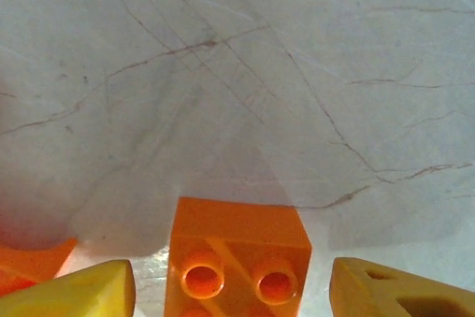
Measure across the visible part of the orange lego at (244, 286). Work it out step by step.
Real size ≈ 3.0 cm
Edges: (168, 280), (302, 291)
Size in pixels = sqrt((302 - 168)^2 + (291 - 280)^2) = 134 px
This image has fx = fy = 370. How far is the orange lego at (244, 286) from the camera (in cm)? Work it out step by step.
Depth = focal length * real size / size in pixels = 370 * 3.0 / 134 = 8.3 cm
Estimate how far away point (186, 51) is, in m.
0.087
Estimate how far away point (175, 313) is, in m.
0.084
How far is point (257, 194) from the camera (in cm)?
9.8
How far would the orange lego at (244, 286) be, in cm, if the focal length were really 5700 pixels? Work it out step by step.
Depth = focal length * real size / size in pixels = 5700 * 3.0 / 134 = 127.6 cm
